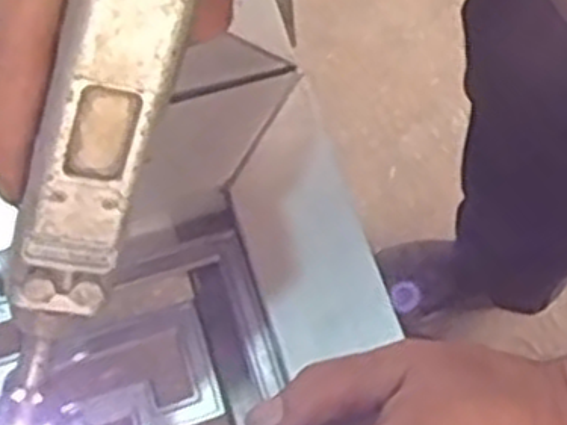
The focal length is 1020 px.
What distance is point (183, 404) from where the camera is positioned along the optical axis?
1.435ft

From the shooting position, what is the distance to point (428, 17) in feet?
5.316

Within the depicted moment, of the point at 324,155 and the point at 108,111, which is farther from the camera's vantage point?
the point at 324,155

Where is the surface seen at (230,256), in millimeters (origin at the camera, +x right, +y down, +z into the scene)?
(-23, 19, 465)

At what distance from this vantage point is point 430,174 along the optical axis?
4.787ft

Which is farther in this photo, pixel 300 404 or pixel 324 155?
pixel 324 155

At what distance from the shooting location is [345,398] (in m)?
0.380

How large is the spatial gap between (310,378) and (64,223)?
0.384 feet

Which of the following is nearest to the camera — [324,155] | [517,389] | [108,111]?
[108,111]

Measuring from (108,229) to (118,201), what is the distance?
0.011 meters

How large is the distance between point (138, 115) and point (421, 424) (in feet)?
0.485

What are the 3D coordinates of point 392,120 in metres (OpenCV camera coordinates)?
(0.163, -0.138, 1.505)

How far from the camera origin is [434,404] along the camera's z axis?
364mm

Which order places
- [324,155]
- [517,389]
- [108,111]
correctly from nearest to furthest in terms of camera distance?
1. [108,111]
2. [517,389]
3. [324,155]

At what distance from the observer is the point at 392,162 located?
4.807 ft

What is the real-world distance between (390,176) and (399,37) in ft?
0.884

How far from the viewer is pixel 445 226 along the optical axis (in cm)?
141.9

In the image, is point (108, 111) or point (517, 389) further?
point (517, 389)

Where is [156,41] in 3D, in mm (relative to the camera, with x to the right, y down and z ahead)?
(-35, -48, 286)

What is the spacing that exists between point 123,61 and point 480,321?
1.137 metres

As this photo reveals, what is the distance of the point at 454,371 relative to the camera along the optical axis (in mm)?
374

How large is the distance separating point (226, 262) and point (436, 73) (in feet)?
3.791

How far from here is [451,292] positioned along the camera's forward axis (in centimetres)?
127.3
